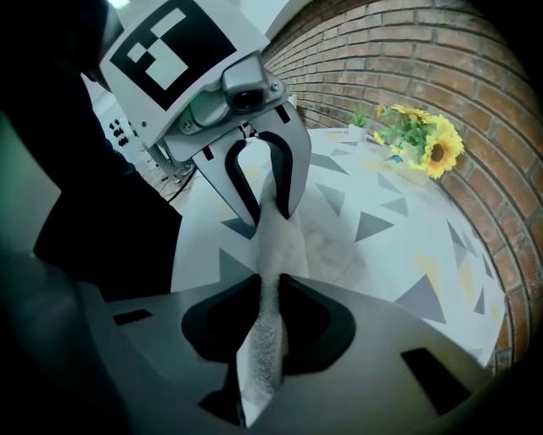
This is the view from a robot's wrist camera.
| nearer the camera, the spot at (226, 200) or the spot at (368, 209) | The spot at (226, 200). |
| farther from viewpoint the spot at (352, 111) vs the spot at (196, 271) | The spot at (352, 111). |
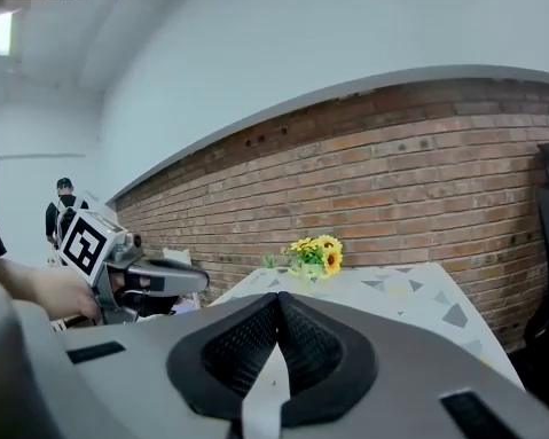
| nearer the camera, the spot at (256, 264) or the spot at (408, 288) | The spot at (408, 288). |
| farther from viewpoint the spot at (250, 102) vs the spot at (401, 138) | The spot at (250, 102). |
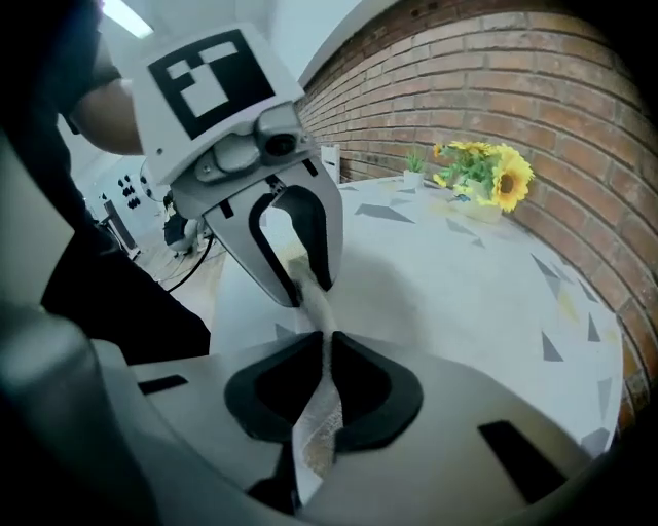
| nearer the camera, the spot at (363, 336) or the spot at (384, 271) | The spot at (363, 336). |
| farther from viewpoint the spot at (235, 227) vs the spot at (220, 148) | The spot at (235, 227). |
